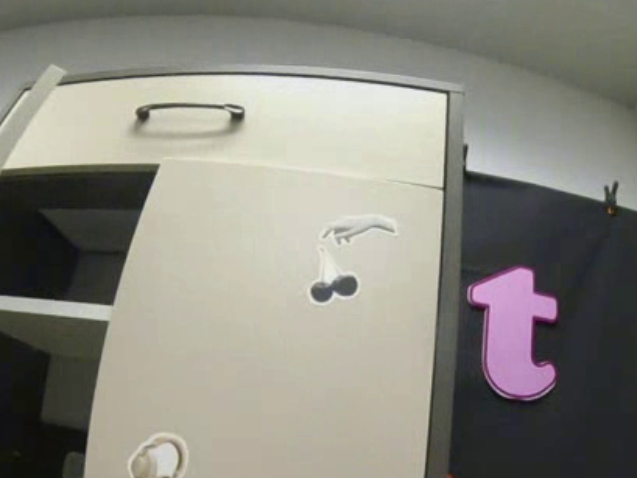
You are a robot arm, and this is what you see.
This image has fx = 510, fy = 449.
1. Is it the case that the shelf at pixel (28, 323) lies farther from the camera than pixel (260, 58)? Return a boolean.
false
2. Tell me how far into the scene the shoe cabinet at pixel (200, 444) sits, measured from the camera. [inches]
11.9 in
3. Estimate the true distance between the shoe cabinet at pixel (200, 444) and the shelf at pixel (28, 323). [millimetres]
320 mm
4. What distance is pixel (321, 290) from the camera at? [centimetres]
37.1 cm
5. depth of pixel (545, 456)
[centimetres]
67.3 cm
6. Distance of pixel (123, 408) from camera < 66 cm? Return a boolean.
true
